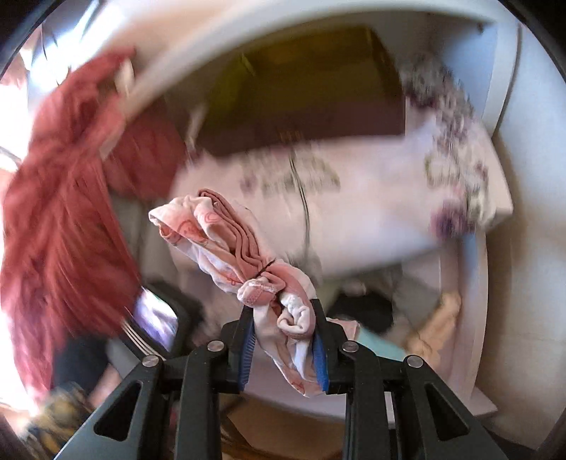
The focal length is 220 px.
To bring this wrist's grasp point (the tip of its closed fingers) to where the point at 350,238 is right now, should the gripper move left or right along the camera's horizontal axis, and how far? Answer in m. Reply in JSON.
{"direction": "right", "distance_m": 0.065}

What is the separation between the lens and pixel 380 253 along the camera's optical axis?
0.585 feet

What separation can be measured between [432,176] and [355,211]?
0.284 feet

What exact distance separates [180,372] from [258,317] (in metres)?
0.047

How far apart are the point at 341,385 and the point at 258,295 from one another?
56 millimetres

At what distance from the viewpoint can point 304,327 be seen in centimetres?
9.2

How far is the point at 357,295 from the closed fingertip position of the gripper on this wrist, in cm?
13.5

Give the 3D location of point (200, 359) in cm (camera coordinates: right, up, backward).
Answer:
(-2.9, -4.4, -6.8)

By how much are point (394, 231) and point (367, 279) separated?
0.080 meters

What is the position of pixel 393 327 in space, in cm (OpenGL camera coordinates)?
(13.7, -10.4, -21.6)

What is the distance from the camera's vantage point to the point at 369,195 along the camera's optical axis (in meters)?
0.187

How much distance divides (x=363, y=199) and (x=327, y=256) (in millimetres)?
64

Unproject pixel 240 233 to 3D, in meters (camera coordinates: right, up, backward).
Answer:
(-0.020, 0.004, -0.113)

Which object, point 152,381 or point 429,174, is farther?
point 429,174

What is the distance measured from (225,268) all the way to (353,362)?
0.250 ft

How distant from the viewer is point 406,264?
0.250m

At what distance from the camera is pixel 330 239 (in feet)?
0.658

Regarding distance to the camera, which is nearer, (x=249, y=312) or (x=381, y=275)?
(x=249, y=312)

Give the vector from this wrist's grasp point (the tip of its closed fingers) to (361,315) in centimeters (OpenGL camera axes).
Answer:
(9.2, -4.9, -9.2)

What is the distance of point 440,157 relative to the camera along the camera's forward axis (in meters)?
0.158

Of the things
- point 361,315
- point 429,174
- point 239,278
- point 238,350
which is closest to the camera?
point 238,350

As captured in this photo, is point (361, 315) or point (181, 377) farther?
point (361, 315)

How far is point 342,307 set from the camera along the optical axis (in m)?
0.228

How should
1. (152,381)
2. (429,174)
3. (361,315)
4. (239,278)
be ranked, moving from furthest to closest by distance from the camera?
(361,315) > (429,174) > (239,278) > (152,381)

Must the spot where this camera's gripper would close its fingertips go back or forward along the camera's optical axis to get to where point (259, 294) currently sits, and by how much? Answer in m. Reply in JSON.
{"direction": "back", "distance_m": 0.028}

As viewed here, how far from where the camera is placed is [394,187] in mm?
176

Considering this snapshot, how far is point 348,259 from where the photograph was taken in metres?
0.192
